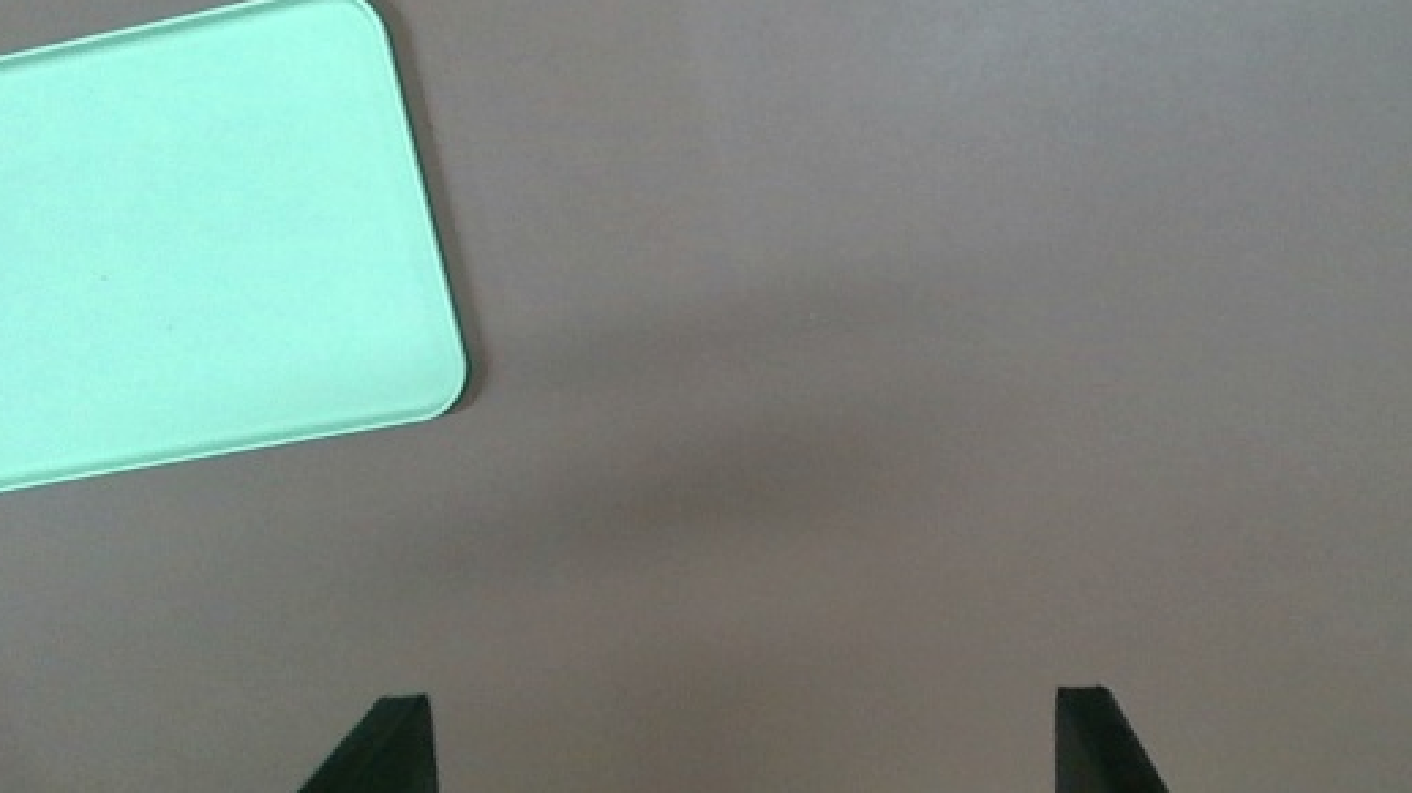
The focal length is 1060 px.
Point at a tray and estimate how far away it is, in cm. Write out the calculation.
Location: (189, 249)
Endpoints: (136, 28), (207, 453)
Apparent size = sqrt((207 - 136)^2 + (453 - 28)^2) = 431 px
Actual size: about 26.8 cm
Depth = focal length * actual size / apparent size = 1060 * 26.8 / 431 = 65.9 cm
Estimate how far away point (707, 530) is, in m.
0.66
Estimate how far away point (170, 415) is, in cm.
67.7
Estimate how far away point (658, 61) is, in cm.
61.3
